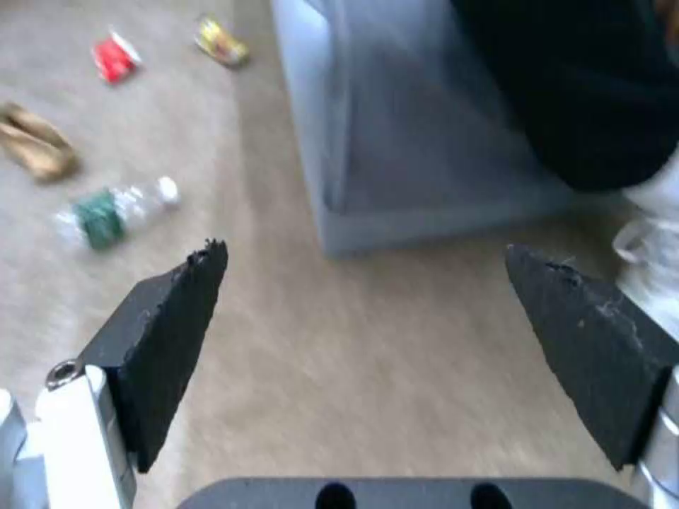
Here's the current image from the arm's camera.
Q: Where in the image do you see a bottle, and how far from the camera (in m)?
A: (x=117, y=210), 0.560 m
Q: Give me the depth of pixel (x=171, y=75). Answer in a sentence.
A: It's roughly 0.912 m from the lens.
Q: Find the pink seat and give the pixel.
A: I don't see a pink seat.
